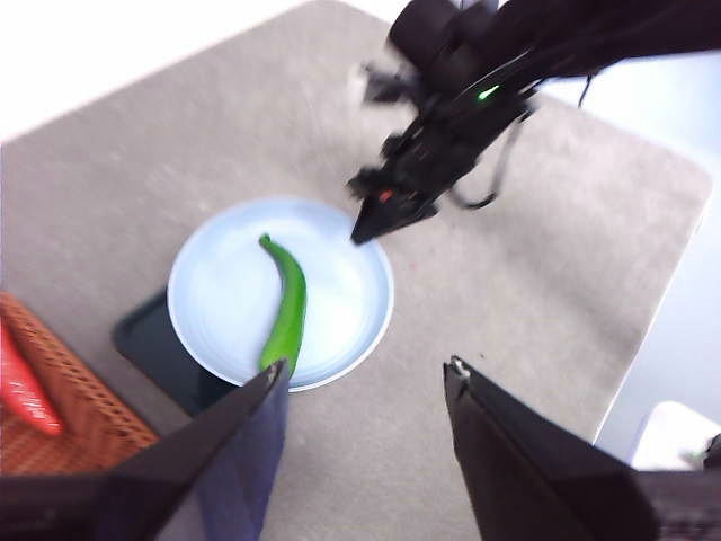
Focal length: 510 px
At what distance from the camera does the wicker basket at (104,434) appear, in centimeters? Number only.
40.8
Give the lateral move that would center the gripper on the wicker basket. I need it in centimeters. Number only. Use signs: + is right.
-21.0
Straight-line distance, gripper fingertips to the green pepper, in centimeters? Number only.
36.0
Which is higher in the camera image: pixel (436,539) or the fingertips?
the fingertips
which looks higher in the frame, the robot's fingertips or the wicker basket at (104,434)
the robot's fingertips
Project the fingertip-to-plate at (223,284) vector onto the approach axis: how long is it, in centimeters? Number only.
38.4
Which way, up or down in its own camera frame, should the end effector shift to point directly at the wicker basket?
down
